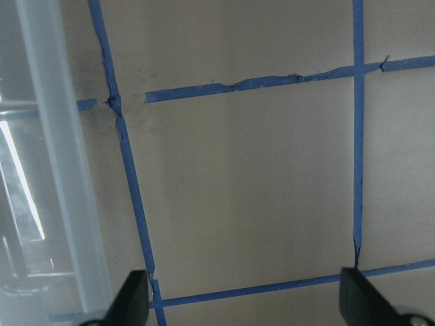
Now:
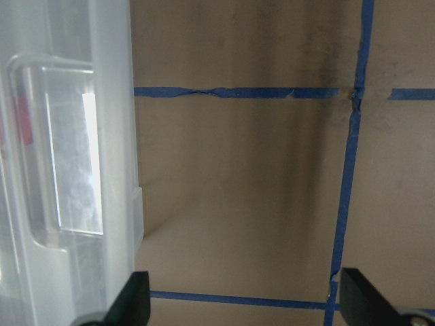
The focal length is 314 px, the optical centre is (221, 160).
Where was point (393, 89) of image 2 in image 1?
[146, 93]
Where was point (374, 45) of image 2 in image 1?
[115, 54]
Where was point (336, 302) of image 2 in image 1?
[162, 299]
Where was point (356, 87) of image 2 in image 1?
[112, 96]
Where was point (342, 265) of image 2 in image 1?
[156, 264]
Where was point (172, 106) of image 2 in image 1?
out of view
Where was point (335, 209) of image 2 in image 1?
[131, 212]
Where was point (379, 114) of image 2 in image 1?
[141, 117]
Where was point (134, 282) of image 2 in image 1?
on the gripper
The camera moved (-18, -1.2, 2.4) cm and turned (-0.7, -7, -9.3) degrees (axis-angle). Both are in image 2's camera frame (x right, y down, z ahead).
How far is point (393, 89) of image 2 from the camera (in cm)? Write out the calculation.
In image 1: (146, 93)
Lens distortion: small
With the camera's turn undone = (146, 93) rotated by (0.7, 7, 9.3) degrees = (197, 82)
Disparity in x = 197 − 393 = -196 px
Pixels from centre = 197 − 221 = -24 px
Depth = (focal length × move right − pixels from centre × move ahead) ÷ disparity = (314 × (-18) − (-24) × 2.4) ÷ (-196) = (-5652 − (-57.6)) ÷ (-196) = -5594.4 ÷ (-196) = 28.5 cm
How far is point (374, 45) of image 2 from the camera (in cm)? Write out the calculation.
In image 1: (115, 54)
Lens distortion: small
With the camera's turn undone = (115, 54) rotated by (0.7, 7, 9.3) degrees = (174, 41)
Disparity in x = 174 − 374 = -200 px
Pixels from centre = 174 − 221 = -47 px
Depth = (focal length × move right − pixels from centre × move ahead) ÷ disparity = (314 × (-18) − (-47) × 2.4) ÷ (-200) = (-5652 − (-112.8)) ÷ (-200) = -5539.2 ÷ (-200) = 27.7 cm
